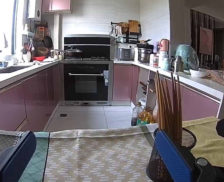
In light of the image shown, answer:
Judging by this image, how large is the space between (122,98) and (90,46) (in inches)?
43.91

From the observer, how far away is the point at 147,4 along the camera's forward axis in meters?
2.349

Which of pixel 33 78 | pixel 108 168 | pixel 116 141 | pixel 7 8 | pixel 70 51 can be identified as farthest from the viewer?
pixel 70 51

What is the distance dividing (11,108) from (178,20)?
2102 mm

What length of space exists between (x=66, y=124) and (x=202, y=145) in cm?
177.5

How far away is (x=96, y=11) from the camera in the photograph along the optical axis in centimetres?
264.5

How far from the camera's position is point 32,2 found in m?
1.898

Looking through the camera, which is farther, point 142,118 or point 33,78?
point 142,118

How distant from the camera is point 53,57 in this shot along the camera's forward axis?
252.3 cm

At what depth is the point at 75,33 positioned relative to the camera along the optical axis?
2.700 m

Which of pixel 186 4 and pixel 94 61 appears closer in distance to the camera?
pixel 94 61

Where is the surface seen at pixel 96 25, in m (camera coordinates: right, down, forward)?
(-0.278, -1.283, 2.724)

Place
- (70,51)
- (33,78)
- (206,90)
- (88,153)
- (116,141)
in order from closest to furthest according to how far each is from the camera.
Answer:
(88,153)
(116,141)
(206,90)
(33,78)
(70,51)

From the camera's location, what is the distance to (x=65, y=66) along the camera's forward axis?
7.593 ft

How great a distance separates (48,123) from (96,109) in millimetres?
885

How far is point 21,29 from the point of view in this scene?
6.128 ft

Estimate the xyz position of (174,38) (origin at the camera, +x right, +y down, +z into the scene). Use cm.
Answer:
(84.1, -67.7, 177.0)

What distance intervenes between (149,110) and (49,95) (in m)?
1.288

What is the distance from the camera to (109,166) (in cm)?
29.9

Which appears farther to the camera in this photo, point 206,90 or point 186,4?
point 186,4

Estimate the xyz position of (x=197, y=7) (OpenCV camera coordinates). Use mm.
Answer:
(2155, -2020, 2784)

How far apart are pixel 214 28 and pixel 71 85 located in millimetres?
4006

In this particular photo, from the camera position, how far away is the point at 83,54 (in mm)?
2618
